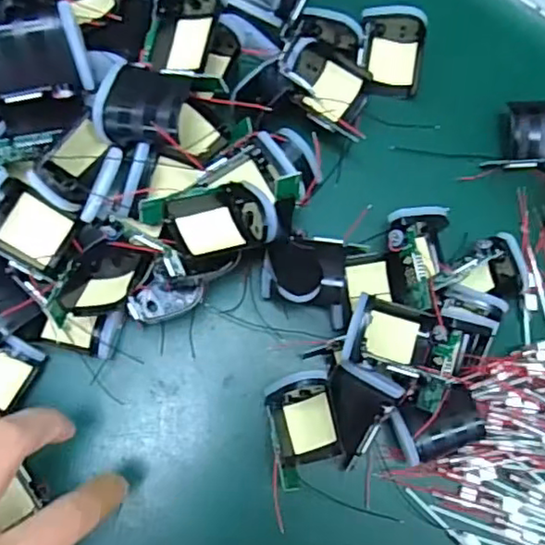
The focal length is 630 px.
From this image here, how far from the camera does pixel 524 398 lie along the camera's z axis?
0.330 m

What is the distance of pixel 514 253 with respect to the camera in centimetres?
32.6

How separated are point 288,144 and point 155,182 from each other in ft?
0.224

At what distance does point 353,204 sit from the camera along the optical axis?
34.8cm

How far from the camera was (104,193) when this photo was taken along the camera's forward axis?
282 millimetres

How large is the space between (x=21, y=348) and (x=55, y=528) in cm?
10.3

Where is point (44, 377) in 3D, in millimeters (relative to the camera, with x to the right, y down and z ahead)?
(-114, 53, 319)

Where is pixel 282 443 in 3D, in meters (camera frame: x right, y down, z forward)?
(0.005, 0.086, 0.309)

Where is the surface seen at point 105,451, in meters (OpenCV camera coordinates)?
(-0.085, 0.091, 0.317)

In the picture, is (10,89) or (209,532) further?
(209,532)

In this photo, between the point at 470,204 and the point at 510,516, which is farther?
the point at 470,204

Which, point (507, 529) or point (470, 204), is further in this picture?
point (470, 204)

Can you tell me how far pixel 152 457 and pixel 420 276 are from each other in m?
0.167

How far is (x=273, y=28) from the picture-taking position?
0.351 metres

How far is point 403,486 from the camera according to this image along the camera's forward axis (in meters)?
0.319

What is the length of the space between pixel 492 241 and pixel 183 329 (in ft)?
0.553

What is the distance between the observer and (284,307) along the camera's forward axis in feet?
1.103

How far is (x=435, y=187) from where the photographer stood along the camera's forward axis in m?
0.357

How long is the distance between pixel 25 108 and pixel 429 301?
0.210 m

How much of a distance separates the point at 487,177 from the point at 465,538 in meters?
0.199

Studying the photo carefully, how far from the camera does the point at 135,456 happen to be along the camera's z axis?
0.323 metres
